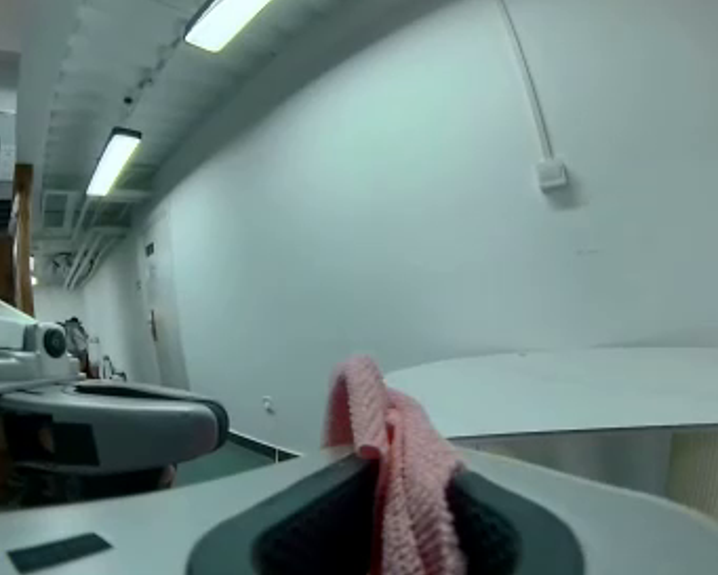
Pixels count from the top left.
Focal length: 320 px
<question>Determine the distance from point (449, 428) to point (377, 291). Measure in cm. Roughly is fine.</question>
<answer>It comes to 85 cm.</answer>
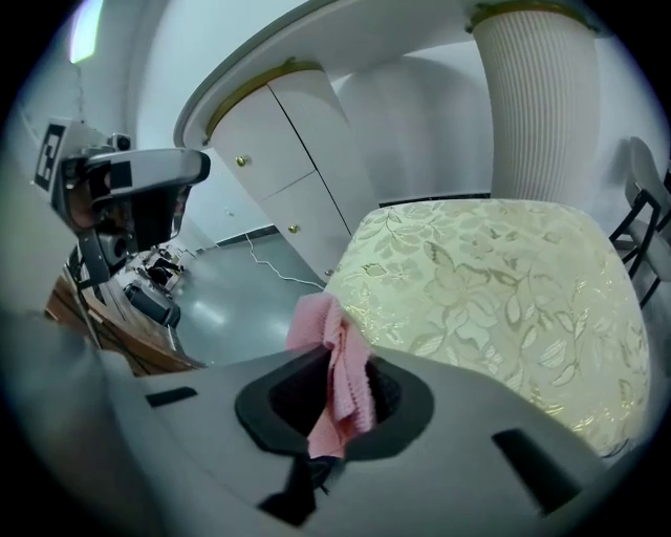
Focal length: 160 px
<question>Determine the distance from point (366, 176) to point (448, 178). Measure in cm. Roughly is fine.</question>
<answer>It comes to 49 cm.</answer>
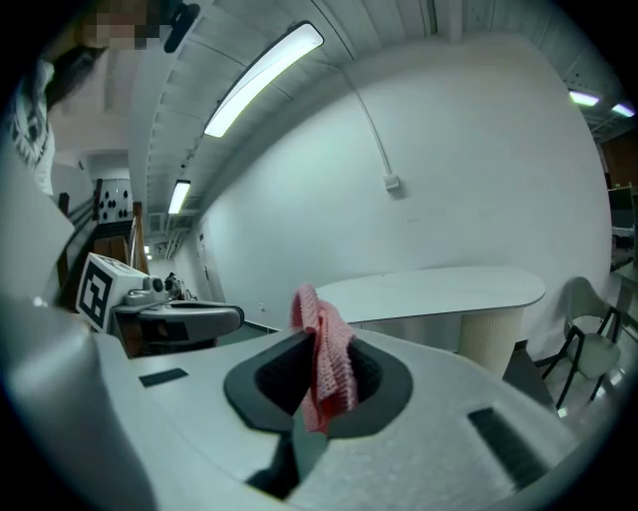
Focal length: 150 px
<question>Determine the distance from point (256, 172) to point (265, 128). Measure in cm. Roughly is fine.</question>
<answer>It comes to 55 cm.</answer>
